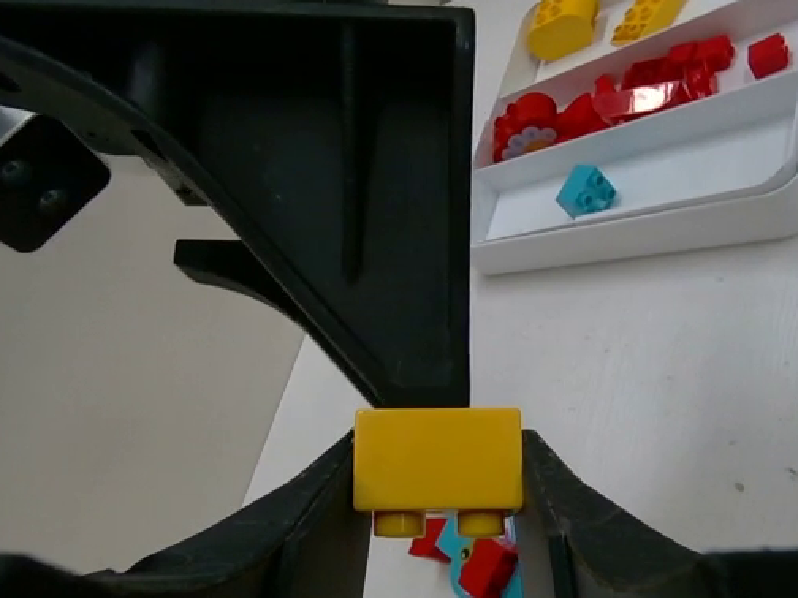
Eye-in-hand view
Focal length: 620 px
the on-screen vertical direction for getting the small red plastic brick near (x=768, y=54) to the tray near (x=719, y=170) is down
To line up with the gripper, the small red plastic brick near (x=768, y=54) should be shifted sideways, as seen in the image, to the left.
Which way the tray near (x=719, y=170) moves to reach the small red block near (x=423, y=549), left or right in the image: left.
